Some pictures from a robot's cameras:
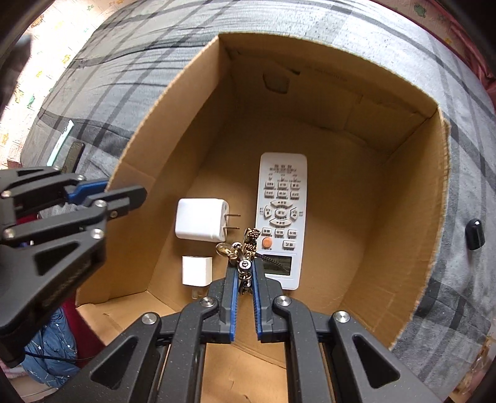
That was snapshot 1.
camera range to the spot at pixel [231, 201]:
8in.
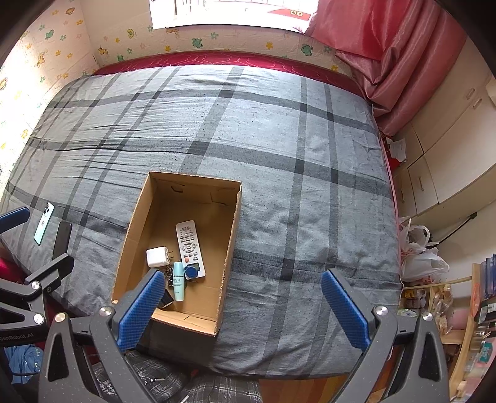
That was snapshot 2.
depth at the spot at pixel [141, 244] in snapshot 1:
7in.
